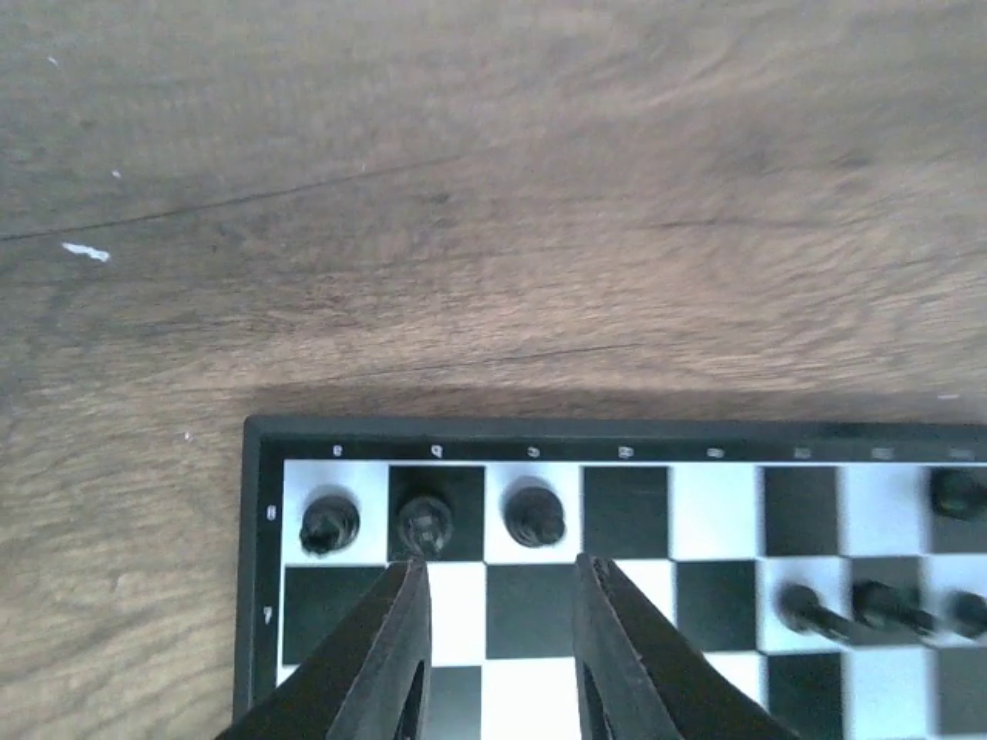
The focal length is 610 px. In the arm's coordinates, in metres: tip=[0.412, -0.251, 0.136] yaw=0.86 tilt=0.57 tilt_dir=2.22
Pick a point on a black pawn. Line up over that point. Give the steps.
Black pawn: at (532, 515)
Where the gripper would land: (462, 521)
Error right in the image ≈ 0.021 m
Error up in the image ≈ 0.003 m
Image right, in the arm's axes = (cos(yaw), sin(yaw)) = (cos(0.86), sin(0.86)) = (0.652, 0.758)
Image up, in the arm's axes = (-sin(yaw), cos(yaw)) = (-0.758, 0.652)
Move = error right × image right + error up × image up = 0.021 × (0.652, 0.758) + 0.003 × (-0.758, 0.652) = (0.011, 0.018) m
Target = tip + move = (0.412, -0.251) + (0.011, 0.018) = (0.423, -0.233) m
Length of the move = √(0.011² + 0.018²) = 0.021 m
Lined up already (within 0.02 m)? 0.021 ≥ 0.02, so no
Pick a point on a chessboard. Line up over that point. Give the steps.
Chessboard: at (773, 538)
Where the gripper would land: (462, 521)
Error right in the image ≈ 0.107 m
Error up in the image ≈ -0.008 m
Image right, in the arm's axes = (cos(yaw), sin(yaw)) = (cos(0.86), sin(0.86)) = (0.652, 0.758)
Image up, in the arm's axes = (-sin(yaw), cos(yaw)) = (-0.758, 0.652)
Move = error right × image right + error up × image up = 0.107 × (0.652, 0.758) + (-0.008) × (-0.758, 0.652) = (0.076, 0.076) m
Target = tip + move = (0.412, -0.251) + (0.076, 0.076) = (0.488, -0.175) m
Length of the move = √(0.076² + 0.076²) = 0.107 m
Lined up already (within 0.02 m)? 0.107 ≥ 0.02, so no
